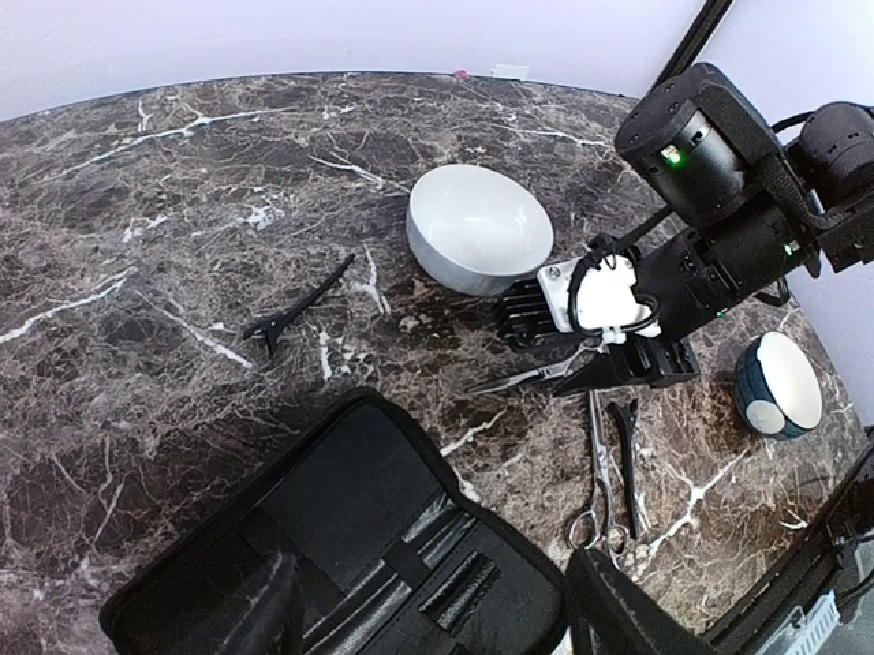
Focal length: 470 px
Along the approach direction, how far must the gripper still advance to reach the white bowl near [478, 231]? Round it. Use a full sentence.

The forward distance from the fingertips along the gripper's axis to the white bowl near [478, 231] is 33 cm.

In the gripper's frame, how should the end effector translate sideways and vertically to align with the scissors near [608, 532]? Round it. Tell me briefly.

Shift 13 cm right and 18 cm down.

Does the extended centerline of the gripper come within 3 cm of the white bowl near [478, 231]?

No

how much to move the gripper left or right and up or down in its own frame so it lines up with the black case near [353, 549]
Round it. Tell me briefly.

The gripper should go 5 cm left and 13 cm down.

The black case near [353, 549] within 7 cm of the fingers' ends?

No

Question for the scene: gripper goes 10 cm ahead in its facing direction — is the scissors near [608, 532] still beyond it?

Yes

